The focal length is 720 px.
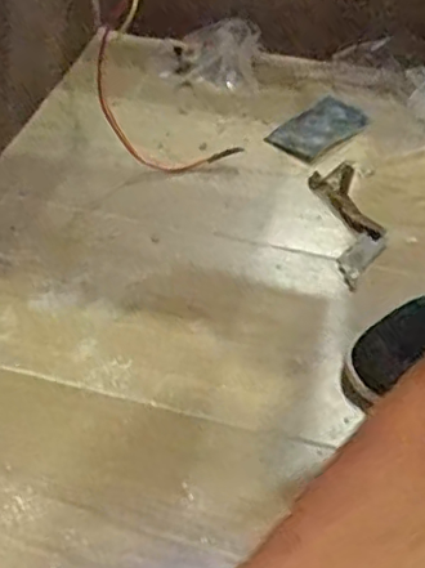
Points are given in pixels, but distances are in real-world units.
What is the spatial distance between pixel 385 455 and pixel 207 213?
0.405 metres

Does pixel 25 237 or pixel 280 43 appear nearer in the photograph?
pixel 25 237

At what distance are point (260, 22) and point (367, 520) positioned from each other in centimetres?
70.5

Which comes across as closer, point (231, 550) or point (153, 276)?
point (231, 550)

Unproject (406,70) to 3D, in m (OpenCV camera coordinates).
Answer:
(0.229, -0.254, 0.873)

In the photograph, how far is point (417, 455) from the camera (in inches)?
13.18

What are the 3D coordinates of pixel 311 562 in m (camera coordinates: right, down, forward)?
(0.044, 0.124, 0.325)

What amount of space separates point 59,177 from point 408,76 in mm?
428

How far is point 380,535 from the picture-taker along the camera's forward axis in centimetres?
32.7

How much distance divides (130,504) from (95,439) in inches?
2.35

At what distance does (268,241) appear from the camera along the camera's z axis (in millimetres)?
690

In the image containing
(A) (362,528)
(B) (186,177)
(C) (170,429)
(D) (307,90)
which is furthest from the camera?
(D) (307,90)

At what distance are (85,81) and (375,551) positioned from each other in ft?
2.277

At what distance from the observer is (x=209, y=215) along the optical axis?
2.318 feet

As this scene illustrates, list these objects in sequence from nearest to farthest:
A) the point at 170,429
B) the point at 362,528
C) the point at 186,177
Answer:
the point at 362,528 < the point at 170,429 < the point at 186,177

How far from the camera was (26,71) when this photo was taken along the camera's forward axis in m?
0.873

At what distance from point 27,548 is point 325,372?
259 mm

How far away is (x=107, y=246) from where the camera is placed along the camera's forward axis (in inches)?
26.63

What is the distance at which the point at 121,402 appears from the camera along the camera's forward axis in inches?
21.79

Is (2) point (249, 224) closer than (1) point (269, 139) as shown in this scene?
Yes

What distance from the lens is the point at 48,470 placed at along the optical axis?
1.663 feet

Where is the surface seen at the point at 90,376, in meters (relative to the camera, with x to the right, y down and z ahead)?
(-0.097, 0.074, 0.568)

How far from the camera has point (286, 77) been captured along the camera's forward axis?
90.1 cm
